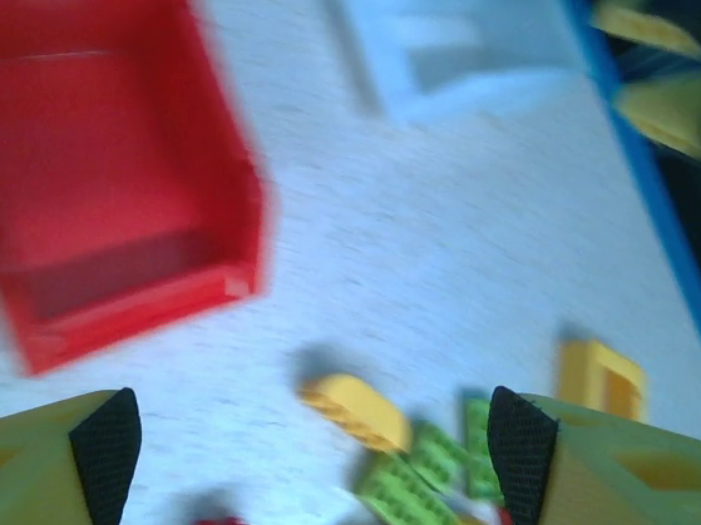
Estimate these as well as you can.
If the gripper were to line up with the yellow brick at 359,409, would it shift left or right? Reply in plain English.
=> In the photo, the yellow brick at 359,409 is found to the right of the gripper.
Measured only along the gripper's pointing direction, how far away from the fingertips is the yellow brick at 359,409? Reply in plain English.
=> The axial distance from the jaws to the yellow brick at 359,409 is 135mm.
Along the direction of approach, how far does the red bin at 83,164 lie ahead of the tips? Reply in plain English.
=> The fingertips would draw level with the red bin at 83,164 after a forward move of 188mm.
